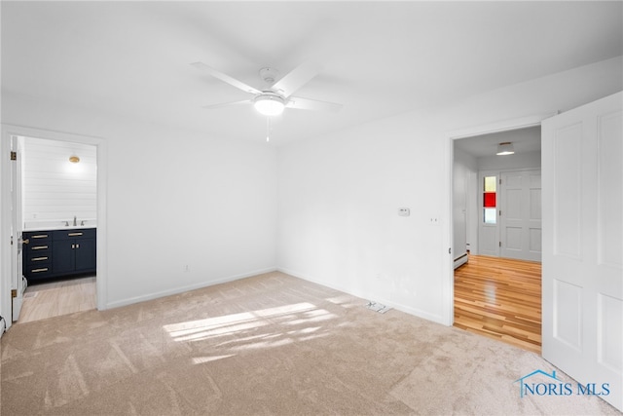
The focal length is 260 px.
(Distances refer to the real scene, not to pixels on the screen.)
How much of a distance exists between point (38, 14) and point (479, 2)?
272cm

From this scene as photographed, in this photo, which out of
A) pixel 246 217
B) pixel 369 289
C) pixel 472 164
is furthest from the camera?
pixel 472 164

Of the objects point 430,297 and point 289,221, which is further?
point 289,221

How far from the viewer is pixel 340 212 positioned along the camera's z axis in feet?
14.0

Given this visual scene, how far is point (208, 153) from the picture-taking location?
4.41 meters

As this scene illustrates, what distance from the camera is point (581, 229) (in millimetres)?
2053

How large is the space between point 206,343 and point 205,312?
812 millimetres

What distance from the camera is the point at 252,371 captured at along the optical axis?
219 centimetres

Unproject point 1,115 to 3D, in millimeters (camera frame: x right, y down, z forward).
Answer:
(-3316, -989, 2803)

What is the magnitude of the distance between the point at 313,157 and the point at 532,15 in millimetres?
3308

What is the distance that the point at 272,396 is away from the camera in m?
1.92

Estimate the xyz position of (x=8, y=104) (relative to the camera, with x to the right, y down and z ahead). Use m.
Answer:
(-3.27, -1.11, 2.83)

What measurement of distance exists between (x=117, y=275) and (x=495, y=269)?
22.6ft

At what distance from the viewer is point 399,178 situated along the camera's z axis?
3498mm

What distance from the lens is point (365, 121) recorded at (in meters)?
3.79

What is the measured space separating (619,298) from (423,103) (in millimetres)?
2398

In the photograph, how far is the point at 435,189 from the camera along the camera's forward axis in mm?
3146

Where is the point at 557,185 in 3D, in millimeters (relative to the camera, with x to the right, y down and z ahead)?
(2097, -191, 2236)

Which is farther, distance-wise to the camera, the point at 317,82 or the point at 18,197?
the point at 18,197

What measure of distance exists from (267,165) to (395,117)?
2.69 meters

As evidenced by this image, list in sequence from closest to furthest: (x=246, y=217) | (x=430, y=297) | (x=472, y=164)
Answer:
(x=430, y=297) → (x=246, y=217) → (x=472, y=164)

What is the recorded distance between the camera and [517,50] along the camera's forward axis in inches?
80.0

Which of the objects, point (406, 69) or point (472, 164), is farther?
point (472, 164)
